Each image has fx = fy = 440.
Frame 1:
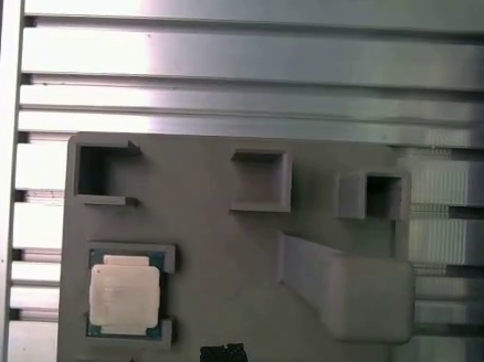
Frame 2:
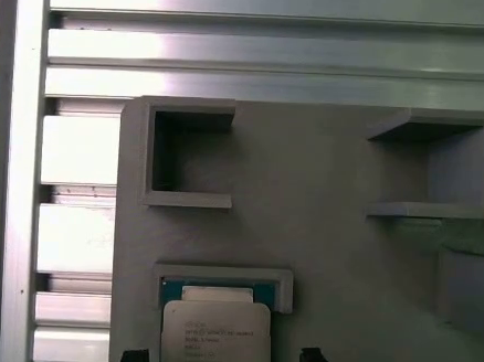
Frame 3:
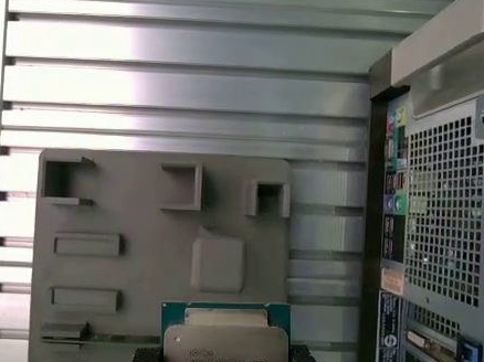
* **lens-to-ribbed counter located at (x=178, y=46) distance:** 388 millimeters
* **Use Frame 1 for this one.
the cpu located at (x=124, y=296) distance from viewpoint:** 264 millimeters
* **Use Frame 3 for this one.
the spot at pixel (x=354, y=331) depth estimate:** 394 millimeters
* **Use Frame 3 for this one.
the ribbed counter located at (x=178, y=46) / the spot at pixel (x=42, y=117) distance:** 136 millimeters
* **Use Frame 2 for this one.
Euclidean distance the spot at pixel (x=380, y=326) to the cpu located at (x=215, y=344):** 74 millimeters
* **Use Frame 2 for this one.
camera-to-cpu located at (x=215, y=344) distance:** 171 millimeters
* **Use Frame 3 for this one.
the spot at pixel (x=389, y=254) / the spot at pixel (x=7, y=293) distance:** 325 millimeters
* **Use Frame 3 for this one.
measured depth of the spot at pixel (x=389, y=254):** 367 millimeters
